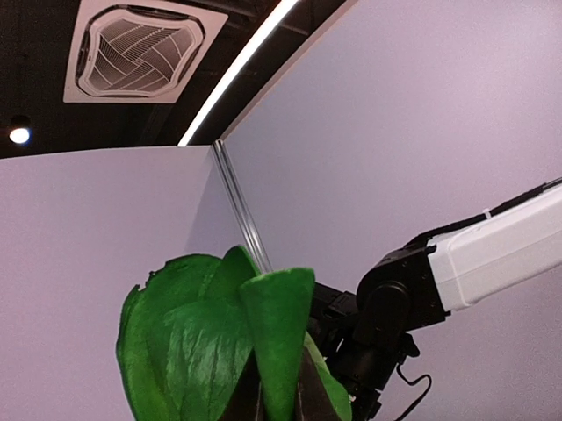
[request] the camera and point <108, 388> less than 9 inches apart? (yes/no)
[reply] no
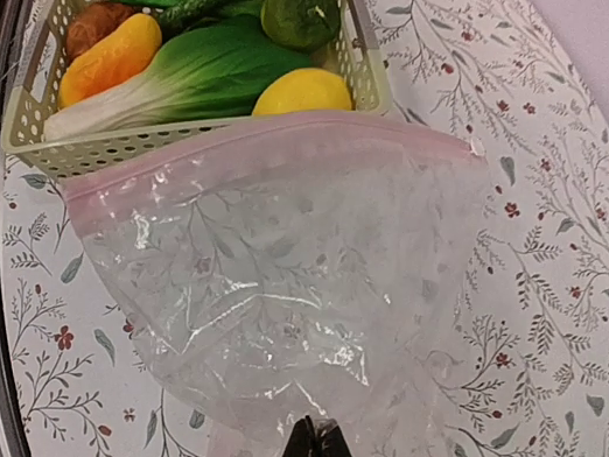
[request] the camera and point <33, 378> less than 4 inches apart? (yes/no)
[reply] no
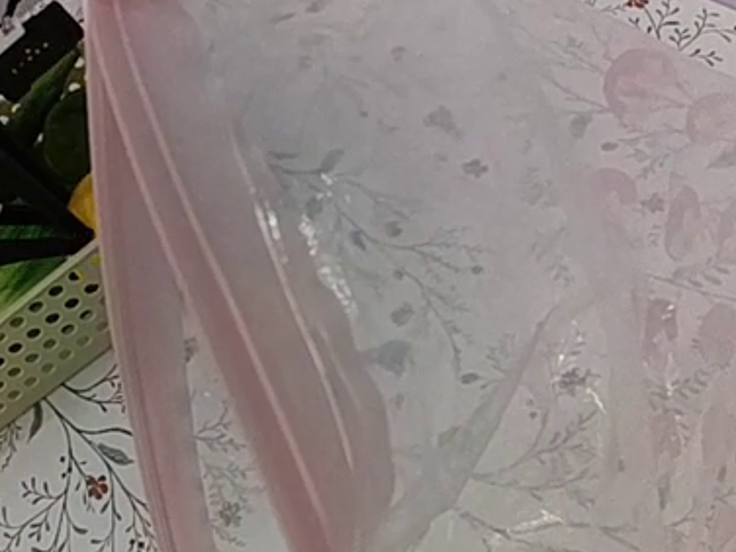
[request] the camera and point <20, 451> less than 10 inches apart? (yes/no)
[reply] no
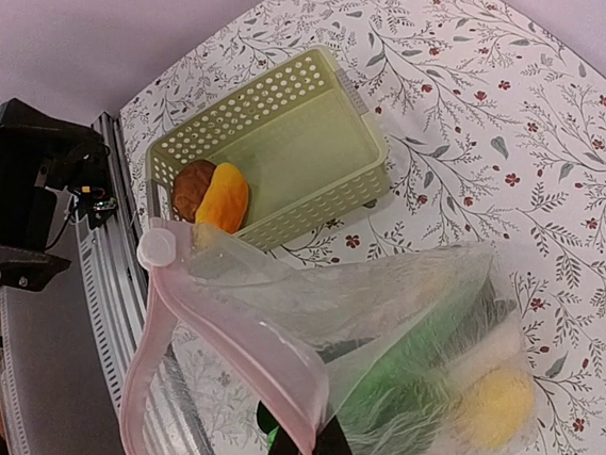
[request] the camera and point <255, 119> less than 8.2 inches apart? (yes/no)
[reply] no
